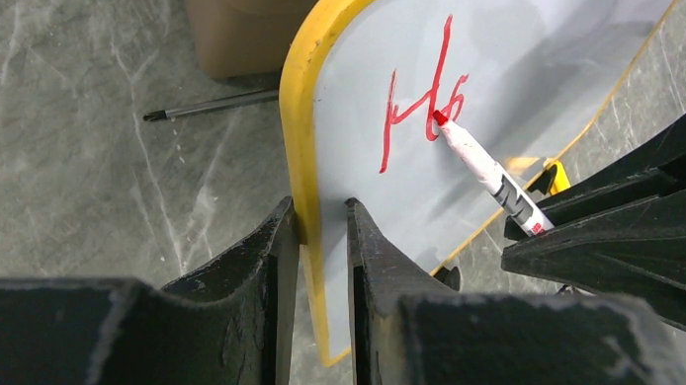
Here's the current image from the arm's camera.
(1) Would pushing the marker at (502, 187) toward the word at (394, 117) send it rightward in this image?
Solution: no
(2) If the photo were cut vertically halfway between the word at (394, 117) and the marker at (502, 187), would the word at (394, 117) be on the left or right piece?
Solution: left
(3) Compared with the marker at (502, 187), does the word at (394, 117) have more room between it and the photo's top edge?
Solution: no
